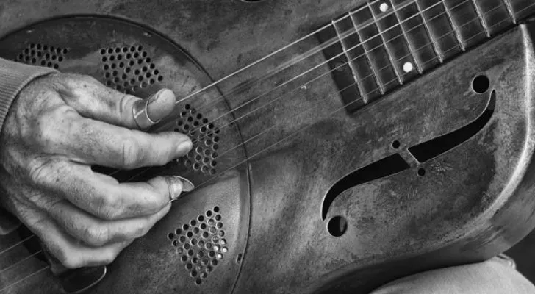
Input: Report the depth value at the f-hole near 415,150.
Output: 67.8cm
